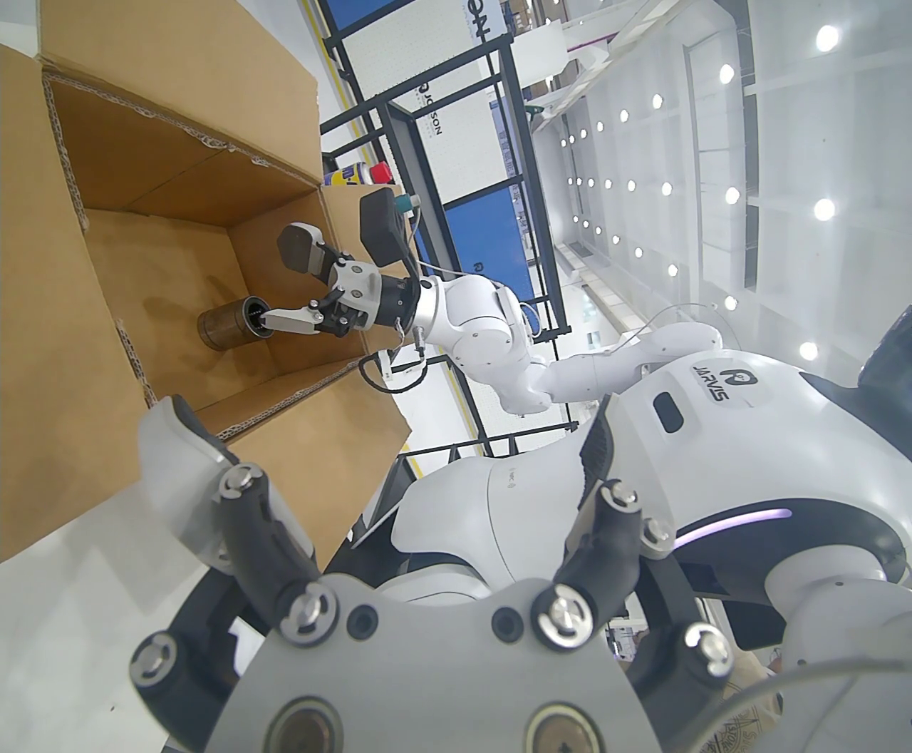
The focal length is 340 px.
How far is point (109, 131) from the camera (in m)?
0.21
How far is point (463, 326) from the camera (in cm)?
39.5
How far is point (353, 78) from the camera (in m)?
2.46
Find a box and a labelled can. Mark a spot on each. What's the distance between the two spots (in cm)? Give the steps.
Box: pixel (153, 168), depth: about 27.2 cm
Labelled can: pixel (232, 325), depth: about 37.8 cm
Gap across the image: about 11.9 cm
Depth gap = 37.8 - 27.2 = 10.6 cm
Distance = sqrt(gap across the image^2 + depth gap^2) = sqrt(11.9^2 + 10.6^2) = 15.9 cm
